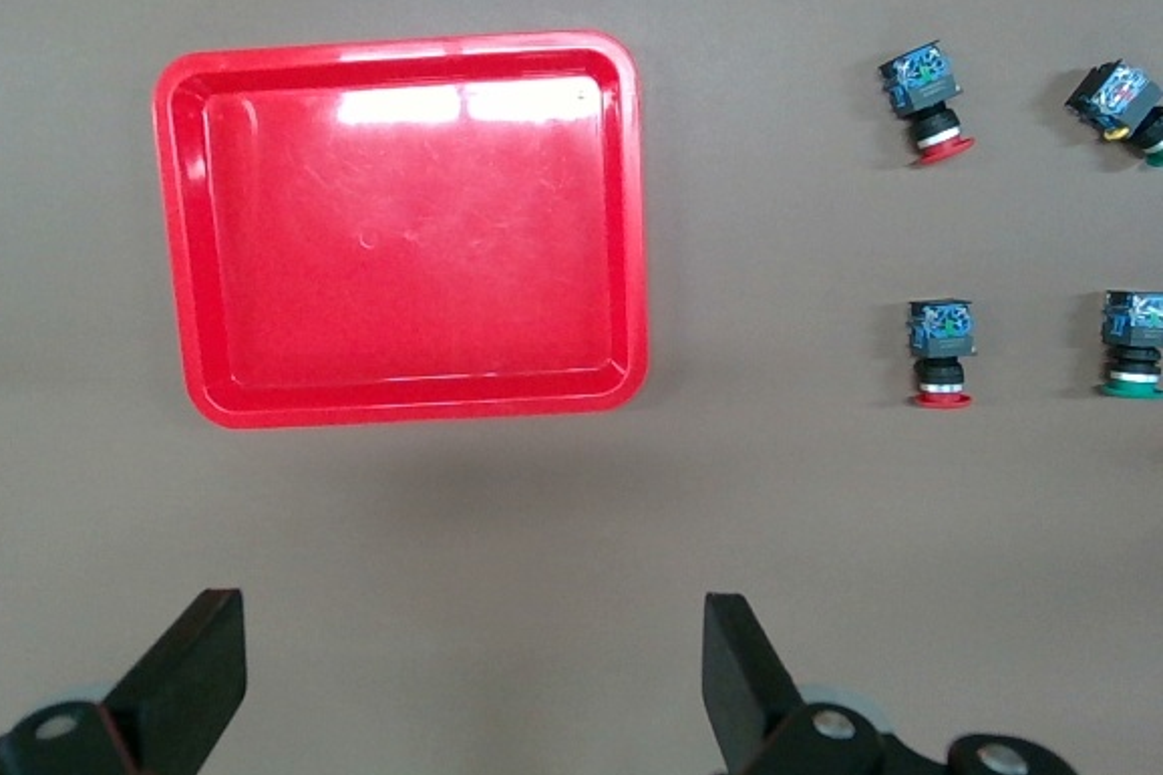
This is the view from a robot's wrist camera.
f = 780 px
Before I do anything, I need to know how wide the red tray at pixel <399, 226> is. Reply in plain English. I'd put it at 13.3 inches.
What's the depth of the red tray at pixel <399, 226> in this frame? Reply in plain English. It's roughly 23.0 inches from the lens.
